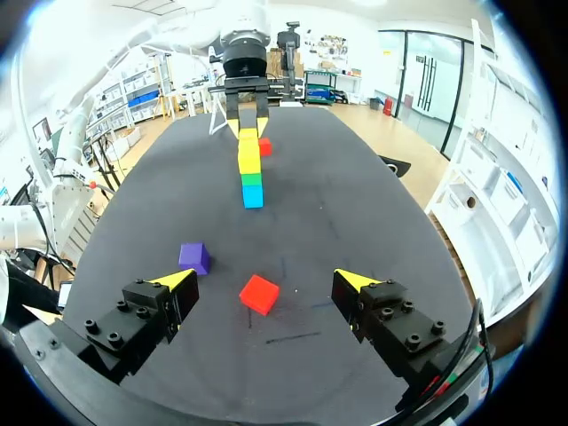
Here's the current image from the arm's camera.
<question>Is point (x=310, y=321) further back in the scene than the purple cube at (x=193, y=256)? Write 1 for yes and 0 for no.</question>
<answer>0</answer>
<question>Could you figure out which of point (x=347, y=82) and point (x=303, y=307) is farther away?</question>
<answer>Point (x=347, y=82)</answer>
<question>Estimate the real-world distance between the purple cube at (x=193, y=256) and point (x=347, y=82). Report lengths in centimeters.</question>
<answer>Approx. 506.8 centimeters</answer>
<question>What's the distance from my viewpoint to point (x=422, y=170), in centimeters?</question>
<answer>Approx. 179.5 centimeters</answer>
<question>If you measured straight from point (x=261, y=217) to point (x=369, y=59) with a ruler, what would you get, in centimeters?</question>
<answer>Approx. 532.7 centimeters</answer>
